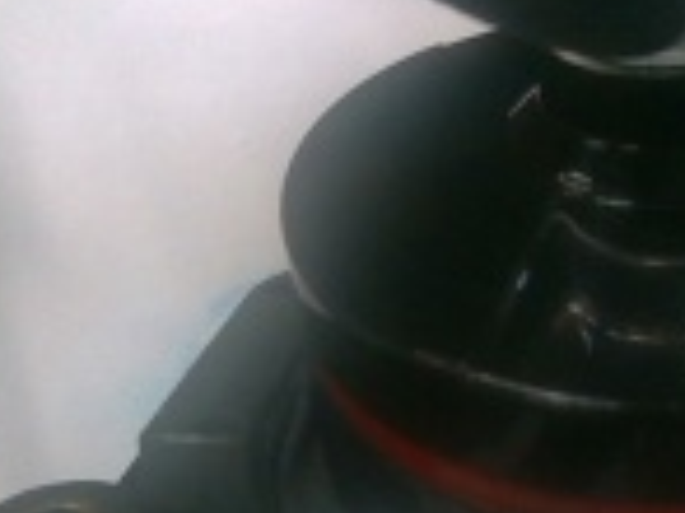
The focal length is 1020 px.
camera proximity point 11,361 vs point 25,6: Point 11,361
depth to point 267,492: 7.3 centimeters
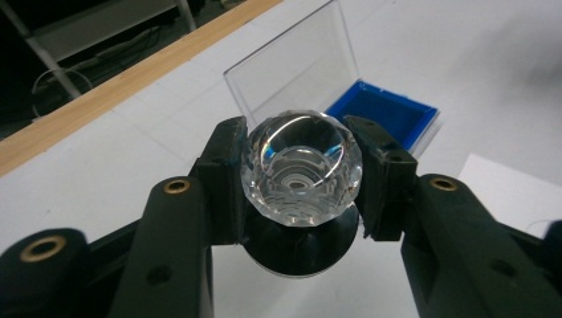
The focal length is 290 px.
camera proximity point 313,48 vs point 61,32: Point 313,48
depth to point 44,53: 129.2 centimeters
